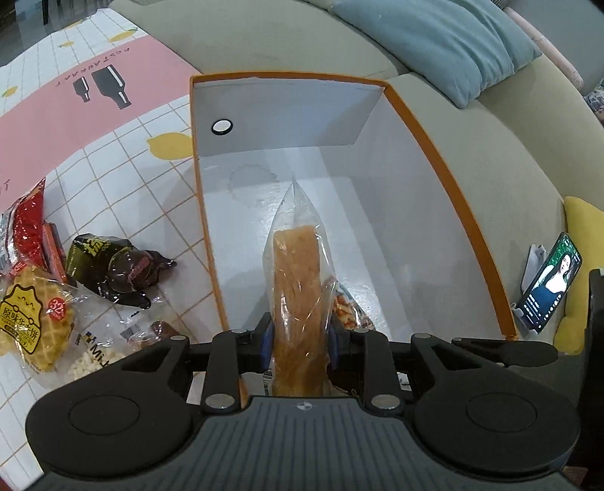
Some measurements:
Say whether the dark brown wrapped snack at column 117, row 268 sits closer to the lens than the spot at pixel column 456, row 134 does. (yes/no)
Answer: Yes
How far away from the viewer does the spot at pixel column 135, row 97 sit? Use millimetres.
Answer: Looks like 309 millimetres.
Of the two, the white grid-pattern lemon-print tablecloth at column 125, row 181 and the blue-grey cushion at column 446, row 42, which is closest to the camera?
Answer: The white grid-pattern lemon-print tablecloth, it seems.
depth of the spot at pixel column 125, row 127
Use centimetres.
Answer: 28.5 centimetres or so.
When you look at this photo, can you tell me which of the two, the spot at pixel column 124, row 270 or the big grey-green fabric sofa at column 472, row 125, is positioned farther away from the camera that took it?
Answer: The big grey-green fabric sofa at column 472, row 125 is further.
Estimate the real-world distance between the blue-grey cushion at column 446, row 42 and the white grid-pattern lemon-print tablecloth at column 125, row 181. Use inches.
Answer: They're about 25.3 inches apart.
